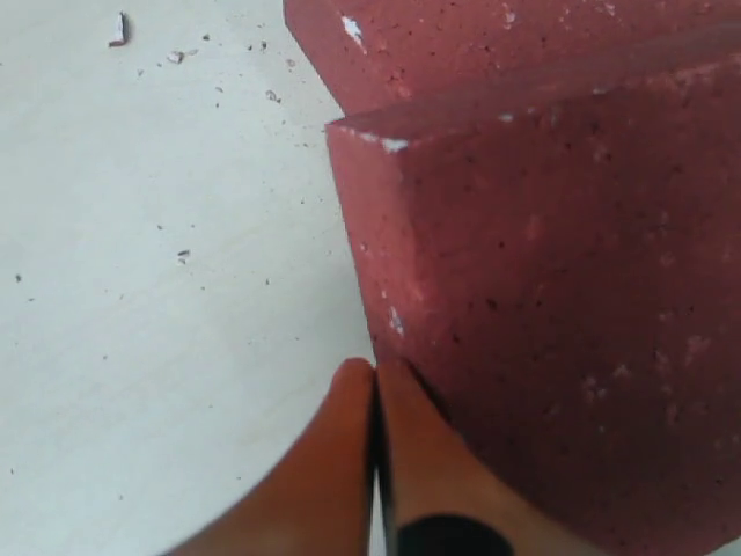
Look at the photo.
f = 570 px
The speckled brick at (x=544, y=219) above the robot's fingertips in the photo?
Yes
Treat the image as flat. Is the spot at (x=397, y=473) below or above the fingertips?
Below
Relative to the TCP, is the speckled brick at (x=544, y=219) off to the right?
Yes
